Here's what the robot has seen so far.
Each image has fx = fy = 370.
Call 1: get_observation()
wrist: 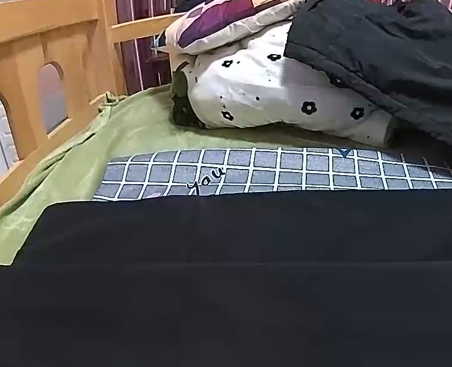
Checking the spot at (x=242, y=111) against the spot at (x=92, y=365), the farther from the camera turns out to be the spot at (x=242, y=111).
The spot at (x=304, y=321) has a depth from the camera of 0.30 meters.
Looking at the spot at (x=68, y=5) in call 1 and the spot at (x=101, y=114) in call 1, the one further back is the spot at (x=101, y=114) in call 1.
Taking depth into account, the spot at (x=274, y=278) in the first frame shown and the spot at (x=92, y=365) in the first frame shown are 0.19 meters apart.
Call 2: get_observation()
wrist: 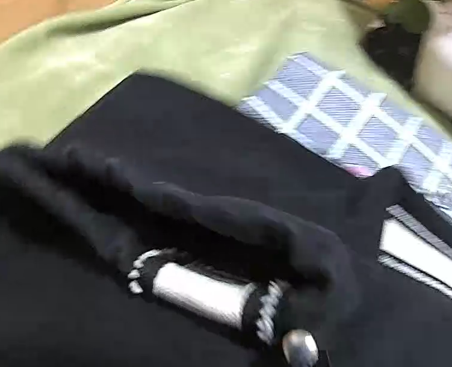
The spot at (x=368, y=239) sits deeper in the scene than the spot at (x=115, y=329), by 0.07 meters.
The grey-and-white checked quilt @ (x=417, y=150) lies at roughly 0.30 meters from the camera.
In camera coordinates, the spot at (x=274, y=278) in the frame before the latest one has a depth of 0.34 meters.
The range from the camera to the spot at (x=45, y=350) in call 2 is 0.10 meters.
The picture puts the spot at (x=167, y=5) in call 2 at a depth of 0.38 meters.
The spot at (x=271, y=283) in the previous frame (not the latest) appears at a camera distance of 0.34 meters.
